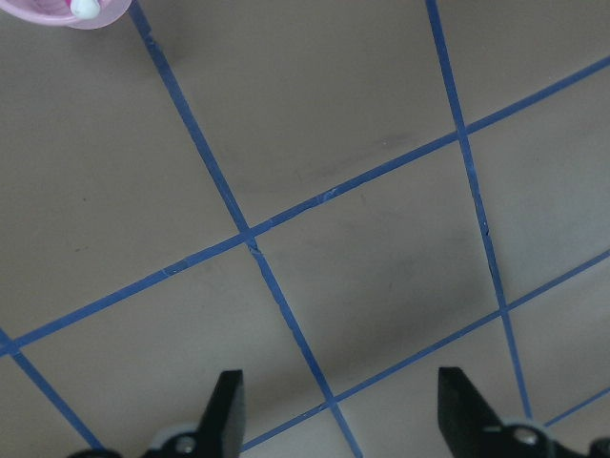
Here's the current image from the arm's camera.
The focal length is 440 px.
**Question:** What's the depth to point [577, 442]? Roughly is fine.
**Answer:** 683 mm

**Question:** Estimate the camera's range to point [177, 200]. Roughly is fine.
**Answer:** 400 mm

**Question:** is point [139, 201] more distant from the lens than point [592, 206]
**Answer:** no

